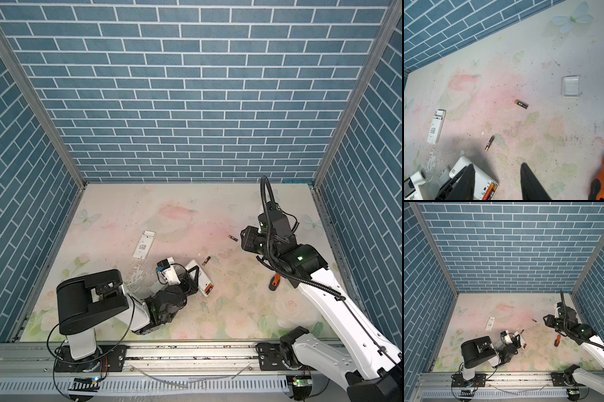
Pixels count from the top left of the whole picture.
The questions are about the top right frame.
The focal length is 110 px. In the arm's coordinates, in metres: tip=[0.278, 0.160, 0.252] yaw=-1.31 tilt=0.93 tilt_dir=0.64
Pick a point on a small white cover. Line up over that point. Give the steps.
Small white cover: at (571, 86)
Spot straight below the gripper: (535, 157)
Gap right in the picture ≈ 0.116 m
Gap up in the picture ≈ 0.166 m
Picture right, in the arm's axes = (cos(yaw), sin(yaw)) = (cos(-1.31), sin(-1.31)) = (0.258, -0.966)
Picture up, in the arm's axes = (-sin(yaw), cos(yaw)) = (0.966, 0.258)
Move = gap right × picture right + gap up × picture up = 0.116 × (0.258, -0.966) + 0.166 × (0.966, 0.258) = (0.190, -0.069) m
New position = tip + move = (0.278, 0.160) + (0.190, -0.069) = (0.468, 0.091) m
Length of the move = √(0.190² + (-0.069)²) = 0.202 m
Lined up before the move (within 0.02 m)? 0.202 ≥ 0.02, so no
